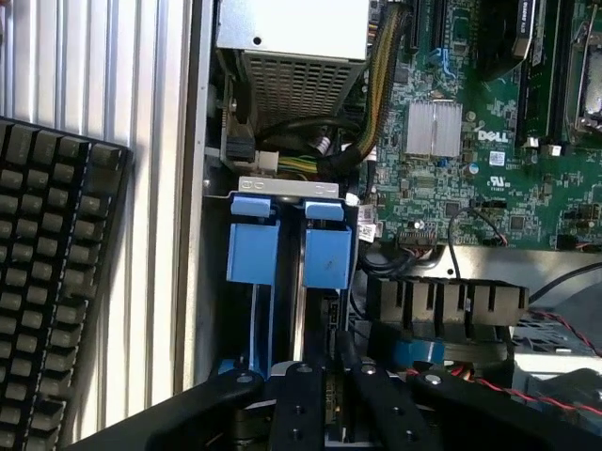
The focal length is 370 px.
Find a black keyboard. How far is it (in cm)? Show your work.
Location: (56, 282)
Opposite edges: (63, 135), (63, 422)
Apparent size = 422 - 135 = 287 px
Physical size ≈ 23.1 cm
Distance from the camera = focal length * physical size / apparent size = 370 * 23.1 / 287 = 29.8 cm
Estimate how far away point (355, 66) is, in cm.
15.9
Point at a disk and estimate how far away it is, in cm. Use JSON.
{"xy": [327, 259], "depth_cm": 16.6}
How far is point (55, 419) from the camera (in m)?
0.29
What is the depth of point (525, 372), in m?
0.24
